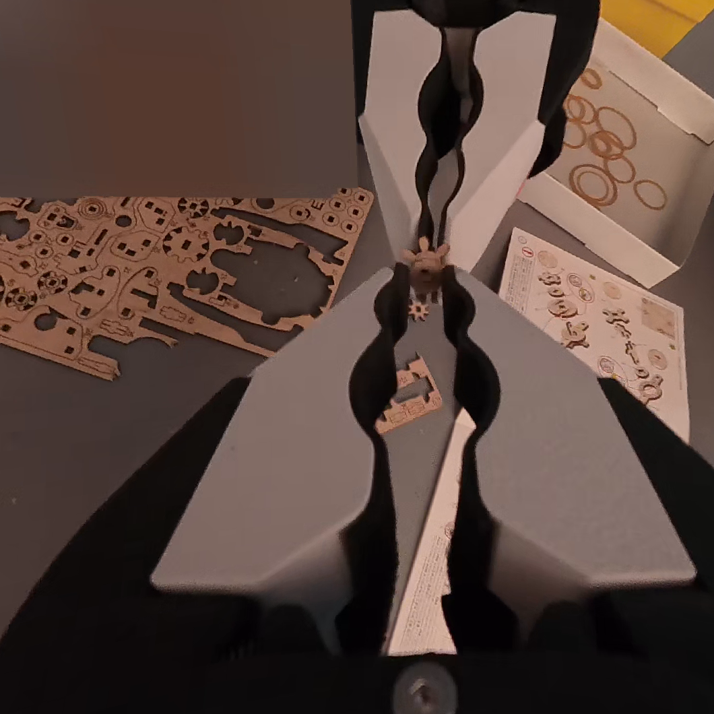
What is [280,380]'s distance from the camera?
9.9 cm

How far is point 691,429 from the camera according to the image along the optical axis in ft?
1.10

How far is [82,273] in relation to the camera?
0.30 metres

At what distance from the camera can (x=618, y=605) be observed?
0.06 m

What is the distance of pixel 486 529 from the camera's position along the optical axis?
71 millimetres

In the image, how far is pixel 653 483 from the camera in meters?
0.07

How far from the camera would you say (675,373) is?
1.099 feet

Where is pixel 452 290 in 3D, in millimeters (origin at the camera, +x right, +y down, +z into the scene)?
(23, -16, 120)

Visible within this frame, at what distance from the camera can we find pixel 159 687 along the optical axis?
61 millimetres

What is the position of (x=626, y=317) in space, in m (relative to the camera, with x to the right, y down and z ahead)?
(0.187, -0.028, 0.347)

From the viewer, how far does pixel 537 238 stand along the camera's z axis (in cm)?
36.3
